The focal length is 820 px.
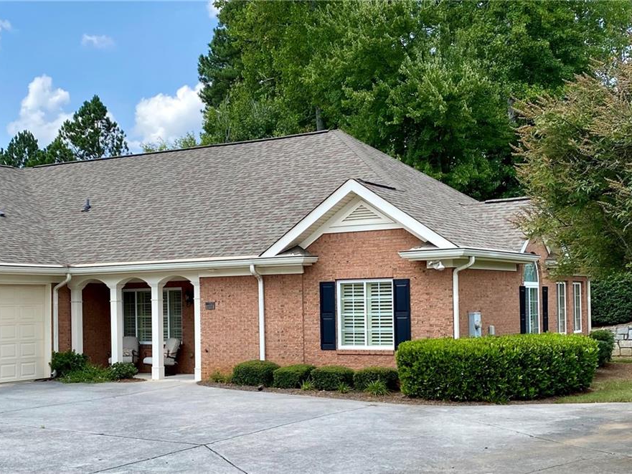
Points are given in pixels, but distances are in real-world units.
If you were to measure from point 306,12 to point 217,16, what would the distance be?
14304mm

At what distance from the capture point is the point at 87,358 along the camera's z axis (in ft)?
69.5

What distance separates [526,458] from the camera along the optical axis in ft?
32.8

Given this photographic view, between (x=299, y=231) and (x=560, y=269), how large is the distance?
226 inches

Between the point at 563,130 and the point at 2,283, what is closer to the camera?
the point at 563,130

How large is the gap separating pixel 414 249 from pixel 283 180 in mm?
5730

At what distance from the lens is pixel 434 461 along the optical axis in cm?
995

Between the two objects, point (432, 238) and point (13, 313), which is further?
point (13, 313)

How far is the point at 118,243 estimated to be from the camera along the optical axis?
2147cm

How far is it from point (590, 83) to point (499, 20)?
26.7 metres

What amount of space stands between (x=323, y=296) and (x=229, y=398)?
3.31 metres

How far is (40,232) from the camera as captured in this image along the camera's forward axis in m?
22.7

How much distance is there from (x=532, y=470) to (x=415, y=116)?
23331 millimetres

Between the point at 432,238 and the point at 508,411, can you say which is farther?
the point at 432,238

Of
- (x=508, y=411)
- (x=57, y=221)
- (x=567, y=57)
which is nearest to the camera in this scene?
(x=508, y=411)

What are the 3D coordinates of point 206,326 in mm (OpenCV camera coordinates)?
(-2629, 2148, 19516)

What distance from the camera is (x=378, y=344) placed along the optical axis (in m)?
17.8

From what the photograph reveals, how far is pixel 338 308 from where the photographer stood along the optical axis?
18169 millimetres

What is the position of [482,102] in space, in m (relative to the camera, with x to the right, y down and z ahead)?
(6.61, -5.36, 32.60)

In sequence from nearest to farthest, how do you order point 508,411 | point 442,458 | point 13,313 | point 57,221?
1. point 442,458
2. point 508,411
3. point 13,313
4. point 57,221

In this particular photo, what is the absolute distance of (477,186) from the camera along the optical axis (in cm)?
3438

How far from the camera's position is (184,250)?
1999 cm

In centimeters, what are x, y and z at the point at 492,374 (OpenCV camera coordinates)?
(327, 256, 1523)
